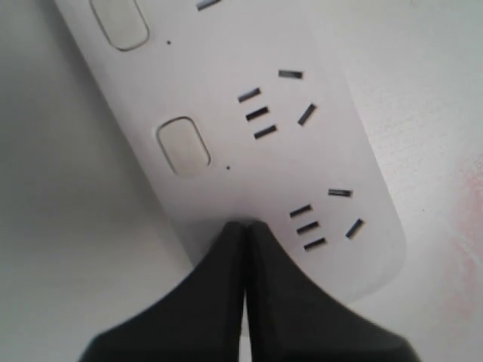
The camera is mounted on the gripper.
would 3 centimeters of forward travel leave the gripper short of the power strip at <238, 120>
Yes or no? no
